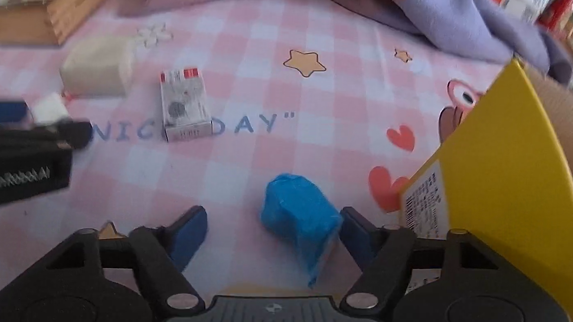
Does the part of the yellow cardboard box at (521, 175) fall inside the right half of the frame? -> yes
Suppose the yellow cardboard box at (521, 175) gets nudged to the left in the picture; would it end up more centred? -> yes
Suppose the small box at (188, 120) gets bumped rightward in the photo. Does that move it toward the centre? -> yes
